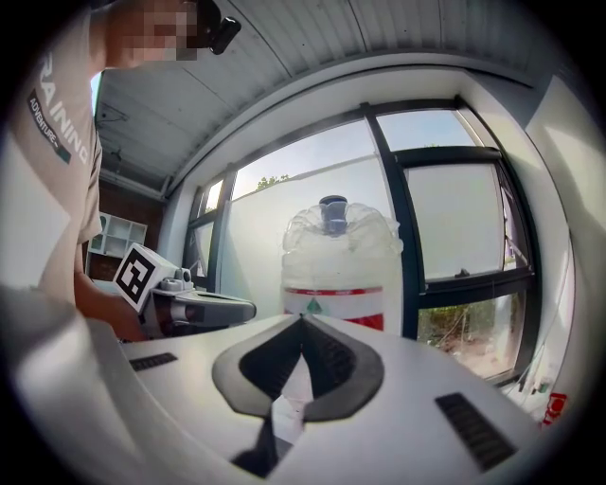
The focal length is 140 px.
Input: The spot at pixel (234, 152) is further than the spot at pixel (309, 174) by how much?
1) 8.3 inches
2) 2.8 inches
3) 4.8 inches
4) 14.1 inches
Output: 4)
Input: Nearer to camera: the spot at pixel (275, 117), or the spot at pixel (225, 174)?
1) the spot at pixel (275, 117)
2) the spot at pixel (225, 174)
Output: 1)
Input: Compute the depth of the spot at pixel (227, 147) in camera coordinates.
1) 91.4 inches
2) 53.4 inches
Output: 2)
Input: How far away does the spot at pixel (277, 277) sit from the point where this was shot?
1) 24.6 inches
2) 41.3 inches
3) 14.6 inches
4) 69.5 inches
Output: 2)
Input: Is the spot at pixel (276, 308) more than 30 inches from where the picture was taken?
1) Yes
2) No
Output: 1)
Input: Give an estimate of the distance between the spot at pixel (234, 152) and the spot at pixel (227, 147).
1) 4.5 inches
2) 3.1 inches
Output: 1)
Input: Kindly provide the distance between the spot at pixel (276, 308) and the spot at pixel (275, 117).
1) 18.0 inches
2) 126.4 inches
3) 34.4 inches
4) 66.0 inches
Output: 4)
